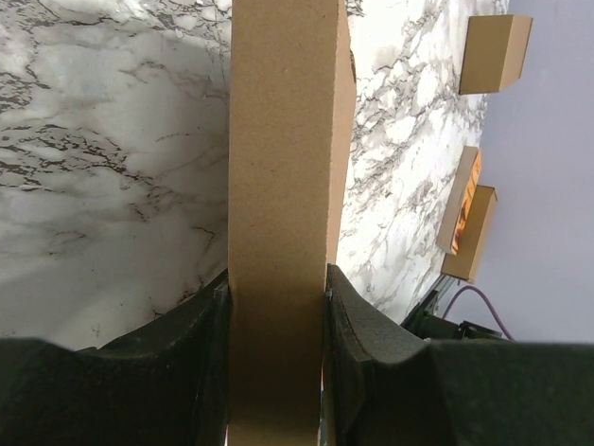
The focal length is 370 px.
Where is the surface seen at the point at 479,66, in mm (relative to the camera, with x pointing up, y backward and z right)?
(208, -491, 243)

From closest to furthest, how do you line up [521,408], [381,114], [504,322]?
[521,408] < [381,114] < [504,322]

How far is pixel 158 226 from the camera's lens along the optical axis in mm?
164

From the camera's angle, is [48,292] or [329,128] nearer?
[329,128]

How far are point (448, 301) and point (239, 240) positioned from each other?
0.829 metres

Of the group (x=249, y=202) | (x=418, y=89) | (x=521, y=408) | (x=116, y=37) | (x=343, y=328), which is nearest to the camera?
(x=521, y=408)

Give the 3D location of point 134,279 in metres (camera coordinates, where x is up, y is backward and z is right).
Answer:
(-0.025, -0.161, -0.071)

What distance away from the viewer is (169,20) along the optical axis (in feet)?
0.480

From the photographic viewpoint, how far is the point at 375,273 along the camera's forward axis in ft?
1.347

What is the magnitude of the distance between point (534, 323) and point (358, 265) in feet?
2.147

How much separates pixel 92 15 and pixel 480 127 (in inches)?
28.92

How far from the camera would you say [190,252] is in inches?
7.22

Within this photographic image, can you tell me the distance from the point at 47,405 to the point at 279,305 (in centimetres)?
7.9

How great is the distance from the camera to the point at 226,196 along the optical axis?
7.75 inches

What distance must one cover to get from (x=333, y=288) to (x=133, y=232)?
0.298ft

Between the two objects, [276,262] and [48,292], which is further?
[48,292]

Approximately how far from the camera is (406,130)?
0.385 m

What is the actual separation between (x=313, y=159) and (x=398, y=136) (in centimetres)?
29.1

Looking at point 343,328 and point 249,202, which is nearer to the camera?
point 343,328

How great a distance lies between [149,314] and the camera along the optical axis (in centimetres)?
17.2

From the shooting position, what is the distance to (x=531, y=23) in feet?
1.869

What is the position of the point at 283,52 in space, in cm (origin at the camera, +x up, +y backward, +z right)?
(4.7, -10.2, -0.4)

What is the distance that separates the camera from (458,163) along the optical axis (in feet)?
2.035
